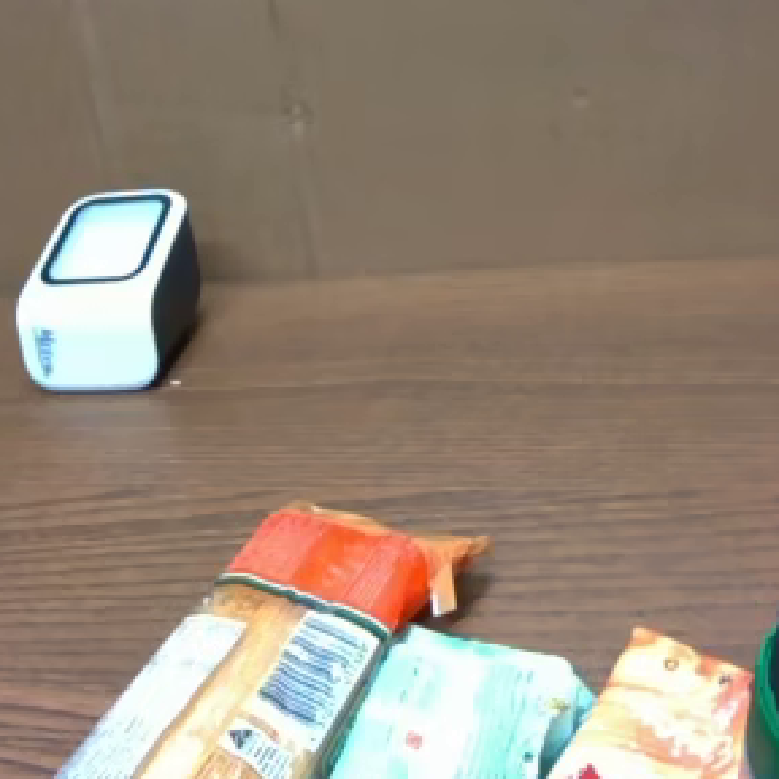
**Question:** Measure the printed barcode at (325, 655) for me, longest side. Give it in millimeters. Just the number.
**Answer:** 36

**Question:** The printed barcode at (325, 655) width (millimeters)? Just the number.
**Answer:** 24

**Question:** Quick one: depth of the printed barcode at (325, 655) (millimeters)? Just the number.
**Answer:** 287

